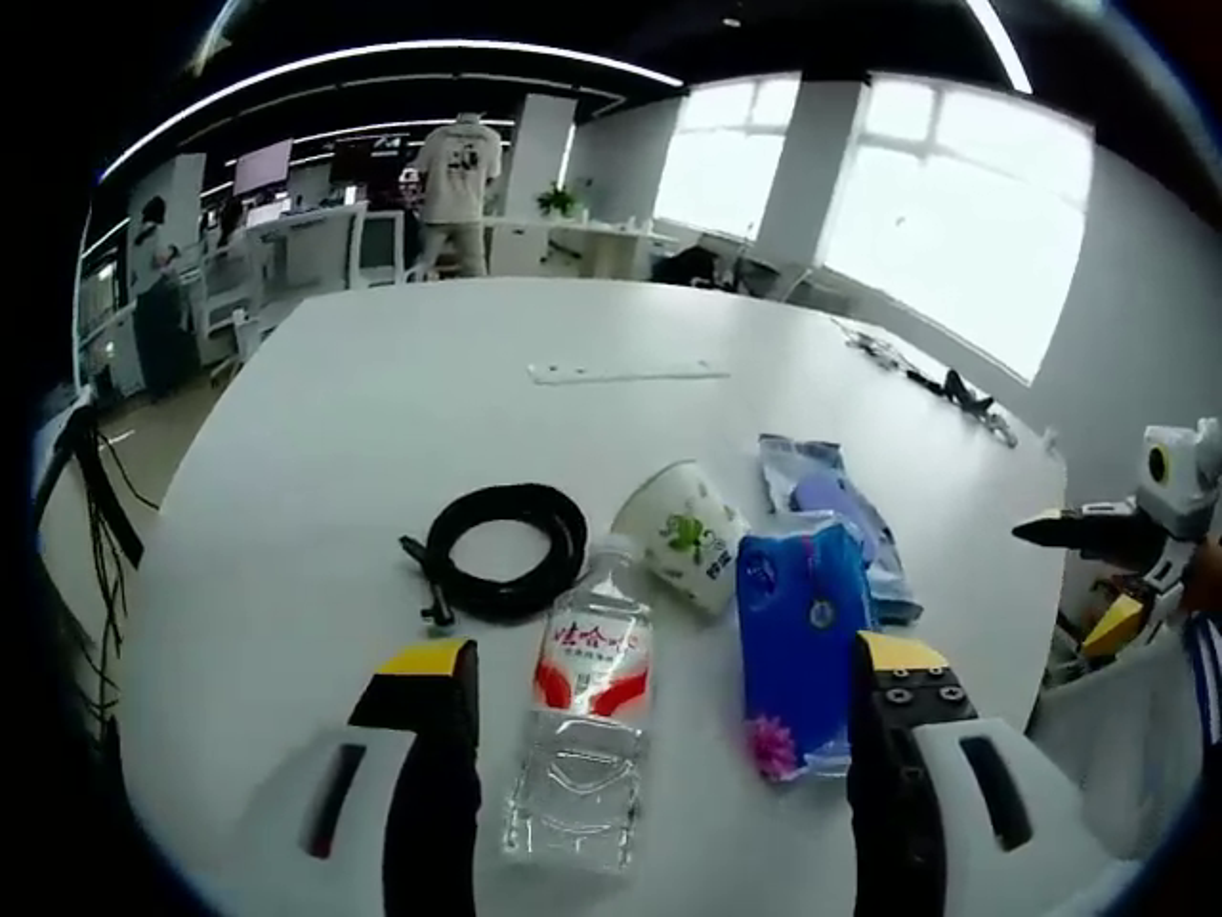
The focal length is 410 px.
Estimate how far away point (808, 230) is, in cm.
238.8
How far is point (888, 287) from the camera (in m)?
2.09
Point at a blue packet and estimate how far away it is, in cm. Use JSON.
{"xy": [804, 591], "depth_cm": 19.5}
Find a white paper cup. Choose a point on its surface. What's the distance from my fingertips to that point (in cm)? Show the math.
Where the fingertips would meet: at (642, 628), depth ≈ 12.4 cm
White paper cup: at (690, 533), depth ≈ 22.3 cm
Forward = object depth - fingertip depth = 22.3 - 12.4 = 9.9 cm
Right of the fingertips ≈ 2.5 cm
Down from the fingertips ≈ -1.6 cm
Straight-line distance = √(forward² + right² + down²) = √(9.9² + 2.5² + (-1.6)²) = 10.3 cm
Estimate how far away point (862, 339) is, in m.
1.11
